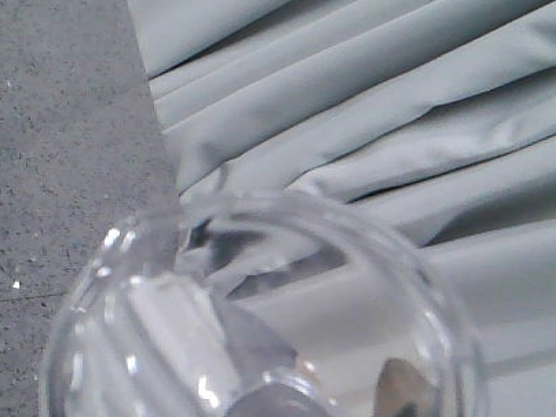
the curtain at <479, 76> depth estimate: 533 mm.
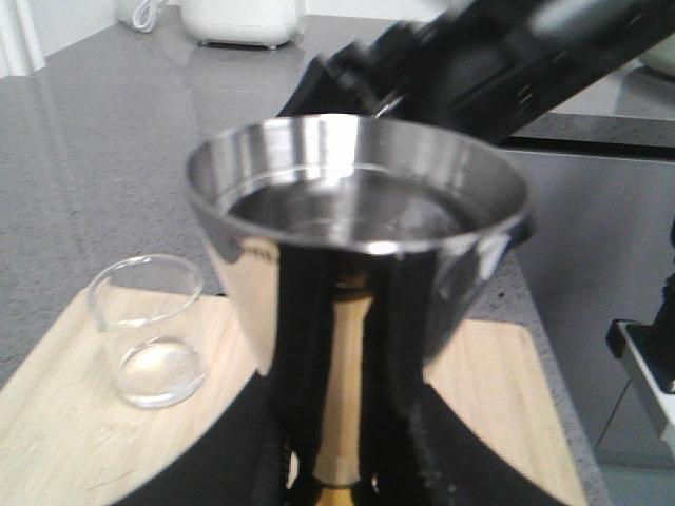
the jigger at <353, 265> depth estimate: 56 mm.
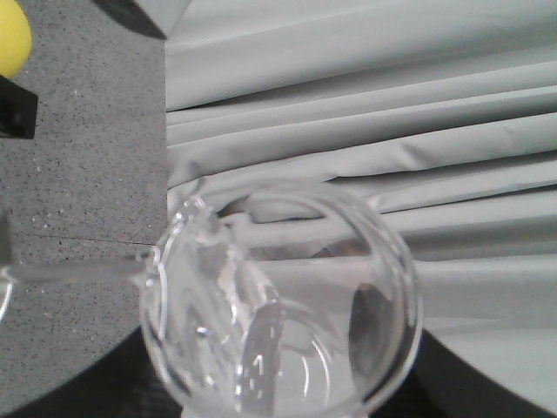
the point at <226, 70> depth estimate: 641 mm.
